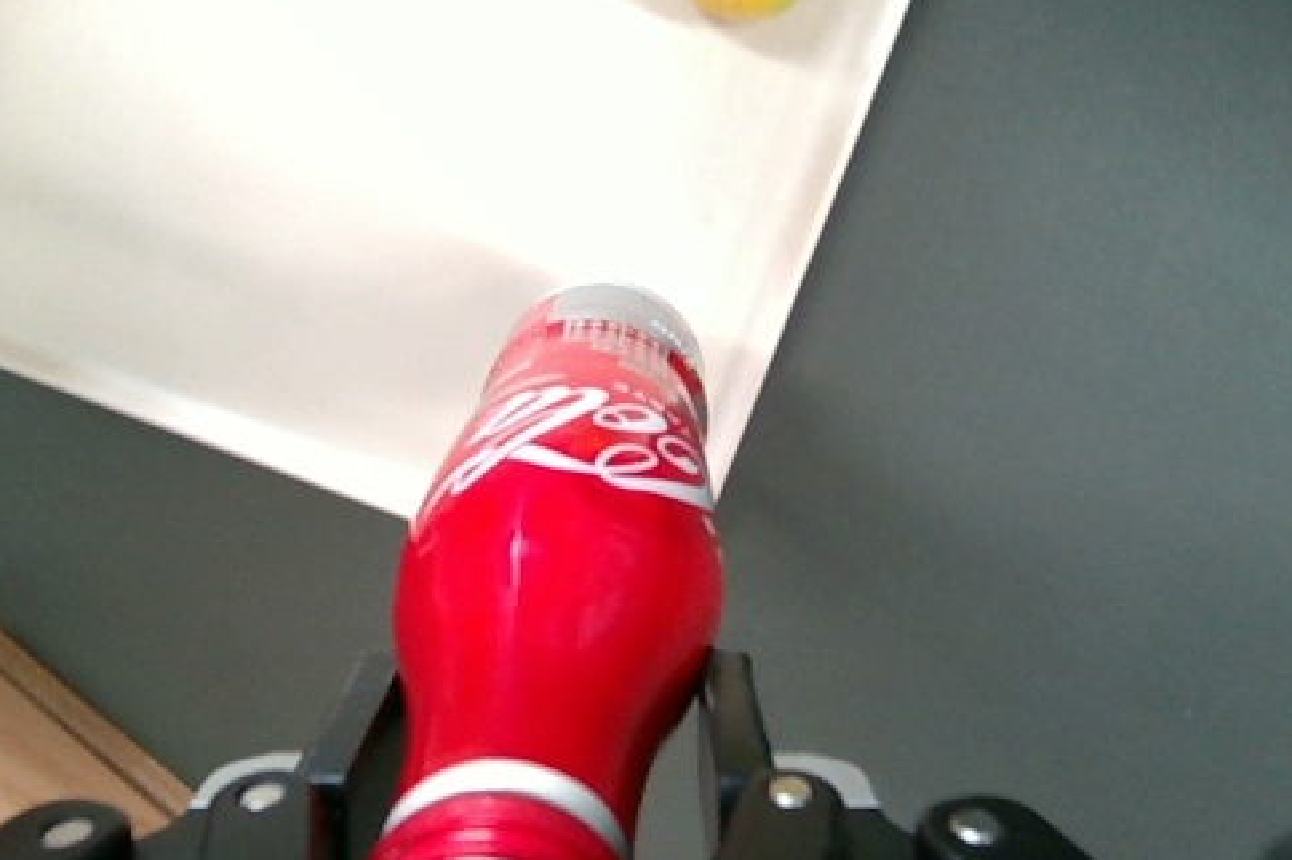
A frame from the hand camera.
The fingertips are 20.2 cm off the work surface.
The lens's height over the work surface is 34.2 cm.
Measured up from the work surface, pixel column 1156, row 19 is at 0.0 cm.
